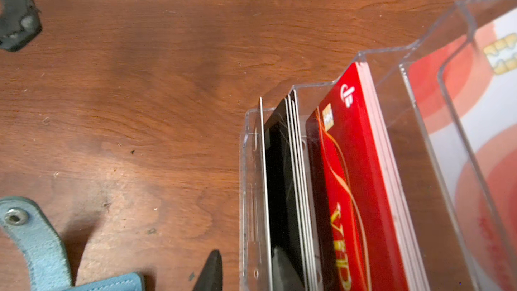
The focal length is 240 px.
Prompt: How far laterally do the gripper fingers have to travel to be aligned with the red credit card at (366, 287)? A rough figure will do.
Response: right 4 centimeters

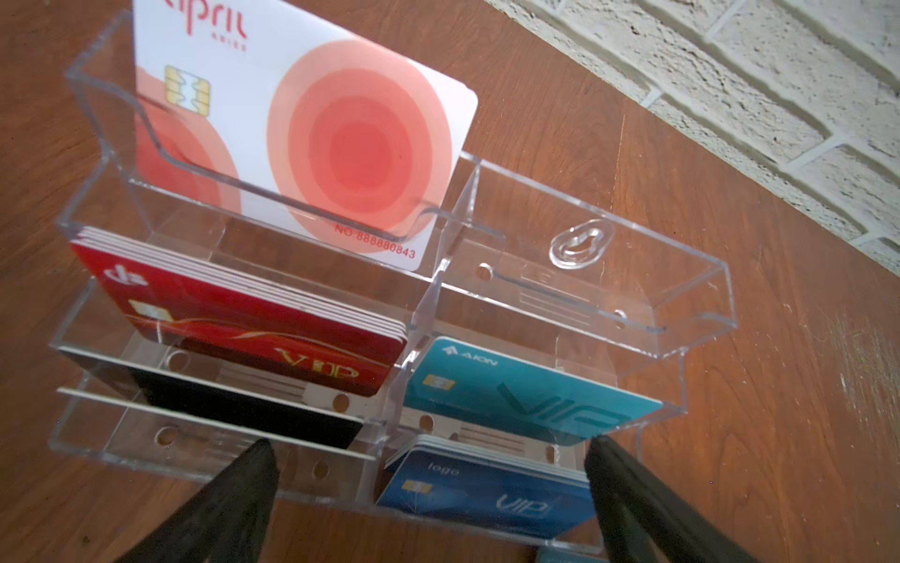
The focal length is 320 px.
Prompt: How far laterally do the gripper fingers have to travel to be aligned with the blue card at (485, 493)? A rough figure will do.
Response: right 2 centimeters

